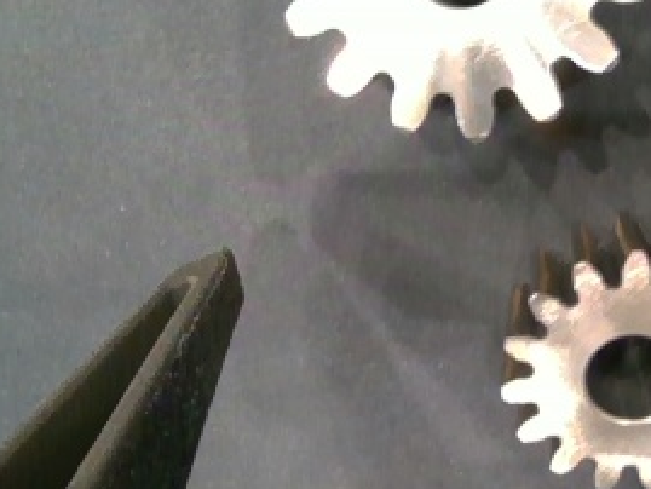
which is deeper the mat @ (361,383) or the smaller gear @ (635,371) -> The mat.
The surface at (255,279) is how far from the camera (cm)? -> 15.7cm.
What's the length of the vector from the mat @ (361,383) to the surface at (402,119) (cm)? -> 6.5cm.
